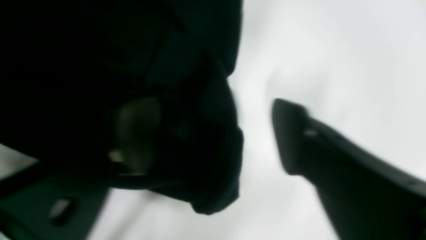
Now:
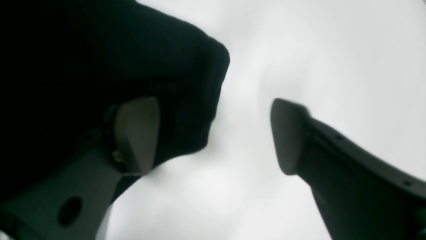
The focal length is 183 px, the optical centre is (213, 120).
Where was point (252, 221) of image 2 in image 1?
[367, 91]
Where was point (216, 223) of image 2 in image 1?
[332, 91]
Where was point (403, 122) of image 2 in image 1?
out of view
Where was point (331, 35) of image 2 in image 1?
out of view
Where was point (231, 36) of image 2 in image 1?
out of view
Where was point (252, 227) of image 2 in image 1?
[368, 98]
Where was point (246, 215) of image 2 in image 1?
[361, 85]
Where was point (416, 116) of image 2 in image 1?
out of view
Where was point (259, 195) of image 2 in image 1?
[373, 65]
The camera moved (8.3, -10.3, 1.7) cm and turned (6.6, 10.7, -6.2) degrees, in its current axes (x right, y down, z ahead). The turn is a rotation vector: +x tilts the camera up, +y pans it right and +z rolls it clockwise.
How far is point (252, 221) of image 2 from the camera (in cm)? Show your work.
Same point in image 1: (367, 91)
Lens distortion: small
Corrected for the turn = (367, 91) rotated by (-6.6, -10.7, 6.2) degrees = (316, 127)
Disparity in y = 127 - 221 = -94 px
Pixels from centre = 127 - 120 = 7 px
Depth = (focal length · move down - pixels from centre · move ahead) / disparity = (183 · (-10.3) - 7 · 1.7) / (-94) = (-1884.9 - 11.9) / (-94) = -1896.8 / (-94) = 20.2 cm
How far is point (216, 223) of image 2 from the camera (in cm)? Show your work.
Same point in image 1: (332, 91)
Lens distortion: small
Corrected for the turn = (332, 91) rotated by (-6.6, -10.7, 6.2) degrees = (289, 124)
Disparity in y = 124 - 223 = -99 px
Pixels from centre = 124 - 120 = 4 px
Depth = (focal length · move down - pixels from centre · move ahead) / disparity = (183 · (-10.3) - 4 · 1.7) / (-99) = (-1884.9 - 6.8) / (-99) = -1891.7 / (-99) = 19.1 cm
